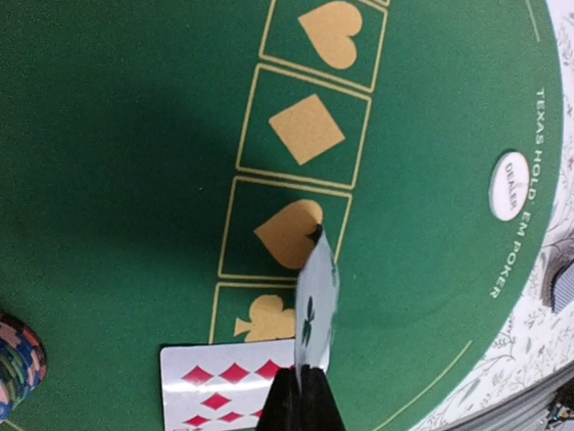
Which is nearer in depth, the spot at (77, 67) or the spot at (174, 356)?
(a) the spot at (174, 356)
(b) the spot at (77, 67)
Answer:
(b)
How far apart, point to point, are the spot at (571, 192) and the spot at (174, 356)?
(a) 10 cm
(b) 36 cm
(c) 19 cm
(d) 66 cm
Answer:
(b)
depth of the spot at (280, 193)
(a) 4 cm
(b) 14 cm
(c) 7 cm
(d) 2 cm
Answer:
(b)
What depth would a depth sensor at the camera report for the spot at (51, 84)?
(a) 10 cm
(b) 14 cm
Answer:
(a)
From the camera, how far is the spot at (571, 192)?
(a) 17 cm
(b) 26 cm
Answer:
(b)
